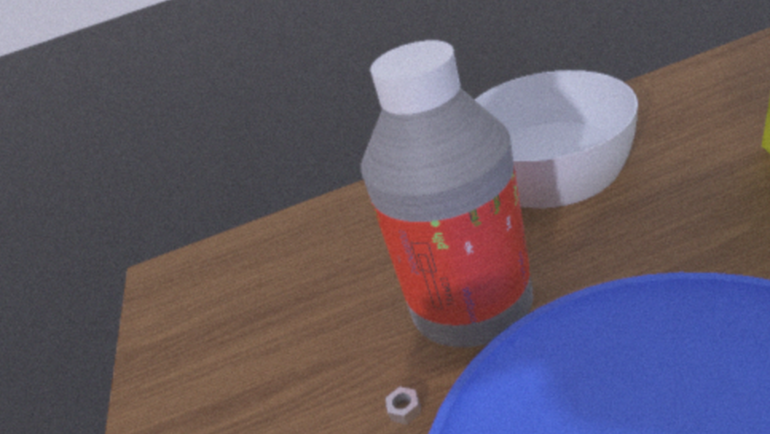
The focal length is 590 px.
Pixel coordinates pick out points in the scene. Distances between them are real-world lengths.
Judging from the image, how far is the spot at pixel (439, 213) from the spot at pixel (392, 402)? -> ~84 mm
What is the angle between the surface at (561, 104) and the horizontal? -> ~76 deg
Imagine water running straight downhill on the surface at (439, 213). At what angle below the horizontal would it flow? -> ~90 deg
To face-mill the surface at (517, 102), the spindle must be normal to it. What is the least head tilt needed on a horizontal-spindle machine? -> ~9 deg
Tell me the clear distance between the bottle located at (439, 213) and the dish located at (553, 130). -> ~36 mm
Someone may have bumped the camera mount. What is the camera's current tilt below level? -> ~35 deg
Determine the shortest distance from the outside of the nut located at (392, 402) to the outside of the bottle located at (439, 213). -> ~30 mm
